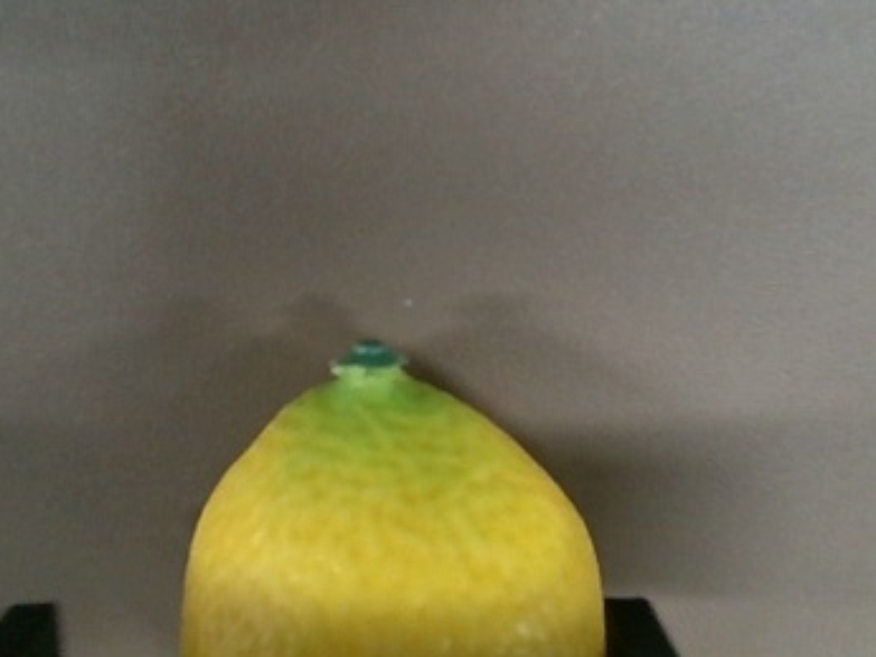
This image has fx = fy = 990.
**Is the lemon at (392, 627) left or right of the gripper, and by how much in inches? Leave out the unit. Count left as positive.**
-0.4

